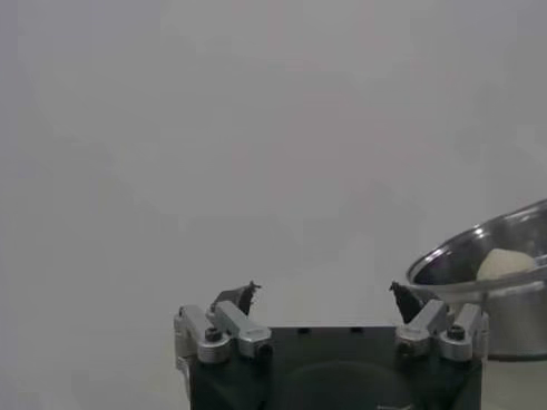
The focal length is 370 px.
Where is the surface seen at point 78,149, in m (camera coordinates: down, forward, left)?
(-0.091, 0.632, 0.321)

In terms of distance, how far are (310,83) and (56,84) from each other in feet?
1.389

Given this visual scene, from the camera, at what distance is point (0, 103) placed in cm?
62.5

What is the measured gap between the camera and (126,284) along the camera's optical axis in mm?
633

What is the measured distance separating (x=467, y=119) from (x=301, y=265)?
423mm

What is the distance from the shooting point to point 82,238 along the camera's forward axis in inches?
24.81

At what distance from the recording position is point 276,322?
646mm

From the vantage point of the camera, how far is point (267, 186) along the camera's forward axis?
646 millimetres

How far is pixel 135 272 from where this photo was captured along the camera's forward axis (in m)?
0.634

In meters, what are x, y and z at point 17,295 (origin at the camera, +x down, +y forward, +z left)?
(0.147, 0.625, 0.413)

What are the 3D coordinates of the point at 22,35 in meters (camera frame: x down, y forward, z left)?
(-0.276, 0.629, 0.406)

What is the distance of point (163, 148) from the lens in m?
0.639

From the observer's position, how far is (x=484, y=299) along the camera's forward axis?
0.994ft

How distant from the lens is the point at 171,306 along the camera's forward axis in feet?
2.089

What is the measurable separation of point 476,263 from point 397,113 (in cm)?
31.7

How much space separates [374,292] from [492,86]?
461 mm

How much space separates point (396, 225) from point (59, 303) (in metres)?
0.588

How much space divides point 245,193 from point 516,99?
0.559 metres
